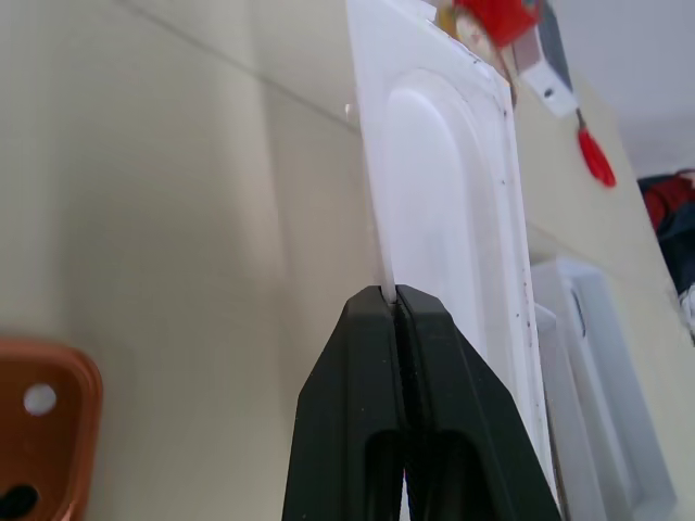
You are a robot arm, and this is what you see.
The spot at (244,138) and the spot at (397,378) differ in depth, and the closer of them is the spot at (397,378).
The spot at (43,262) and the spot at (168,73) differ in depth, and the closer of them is the spot at (43,262).
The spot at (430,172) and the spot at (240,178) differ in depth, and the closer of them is the spot at (430,172).
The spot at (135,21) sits 6.6 in from the camera.
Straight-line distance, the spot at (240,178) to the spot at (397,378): 5.3 in.
